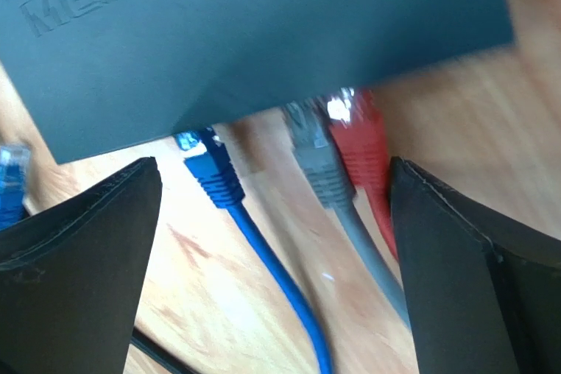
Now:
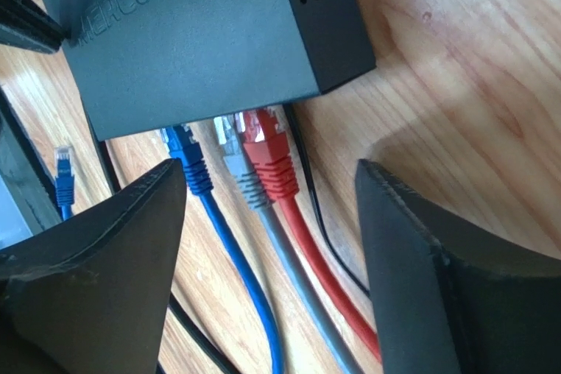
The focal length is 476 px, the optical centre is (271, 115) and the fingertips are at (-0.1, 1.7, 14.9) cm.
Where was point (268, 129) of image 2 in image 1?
[367, 109]
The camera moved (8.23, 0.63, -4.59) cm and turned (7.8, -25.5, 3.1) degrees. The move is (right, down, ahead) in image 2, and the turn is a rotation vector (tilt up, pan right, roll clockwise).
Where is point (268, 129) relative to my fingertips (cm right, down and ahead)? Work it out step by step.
In image 1: (367, 109)
Lens distortion: small
With the camera's turn undone = (367, 109) rotated by (-7.8, 25.5, -3.1) degrees = (632, 168)
Disparity in x = 632 - 268 = 364 px
Pixels from centre = 632 - 271 = 361 px
Depth = (focal length × move right - pixels from centre × move ahead) / disparity = (476 × 8.23 - 361 × (-4.59)) / 364 = (3917.48 - (-1656.99)) / 364 = 5574.47 / 364 = 15.3 cm
Right of the camera = (x - centre x) × depth / focal length = (268 - 271) × 15.3 / 476 = -0.1 cm
Down from the camera = (y - centre y) × depth / focal length = (129 - 115) × 15.3 / 476 = 0.5 cm
Offset = (right, down, depth) - fingertips = (-0.1, 0.5, 15.3) - (-0.1, 1.7, 14.9) = (0.0, -1.2, 0.4) cm
Is that point where the fingertips would close? maybe
